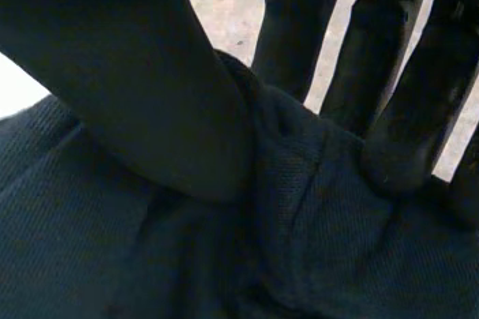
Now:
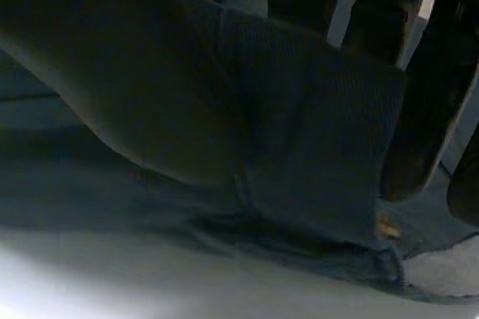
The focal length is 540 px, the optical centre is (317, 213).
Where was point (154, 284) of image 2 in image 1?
out of view
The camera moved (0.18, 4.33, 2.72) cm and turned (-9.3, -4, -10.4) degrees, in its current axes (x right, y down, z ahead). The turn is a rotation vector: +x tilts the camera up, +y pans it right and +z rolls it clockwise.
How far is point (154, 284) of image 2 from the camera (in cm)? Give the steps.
In image 1: out of view, so can't triangulate
Estimated depth ~ 19.1 cm
